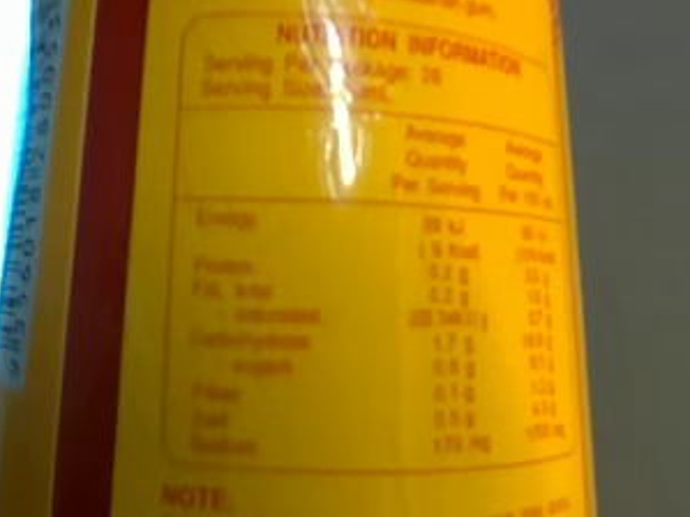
Can you tell how far the point at x=118, y=98 is from the camera?
Answer: It's roughly 0.060 metres from the lens.
The point at x=42, y=42: more than 0.029 metres from the lens or not? True or false?
Answer: True.
How far does the point at x=483, y=312 lie from the point of view of this shot?
Answer: Roughly 0.061 metres.
Less than 0.1 metres from the camera: is that where the point at x=137, y=91 is? True or false?
Answer: True.
